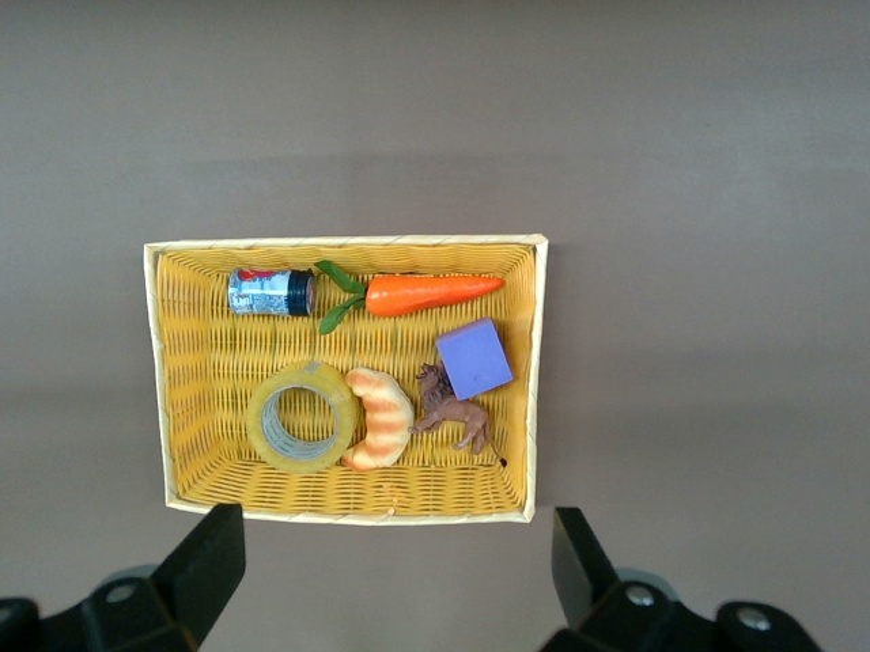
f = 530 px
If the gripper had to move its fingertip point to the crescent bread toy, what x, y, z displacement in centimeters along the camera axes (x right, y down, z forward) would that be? (-4.8, 3.1, 38.9)
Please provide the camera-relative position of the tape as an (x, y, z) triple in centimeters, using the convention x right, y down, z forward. (-18.4, 10.7, 54.5)
